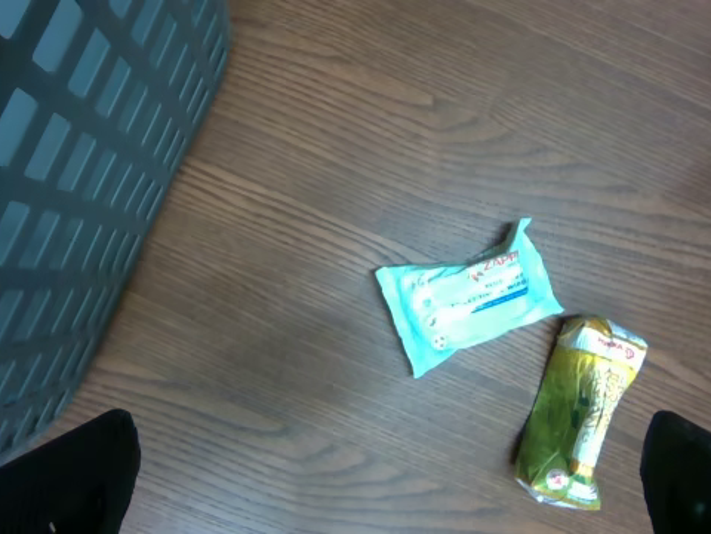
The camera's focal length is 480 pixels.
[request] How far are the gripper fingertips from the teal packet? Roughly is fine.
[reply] 26 cm
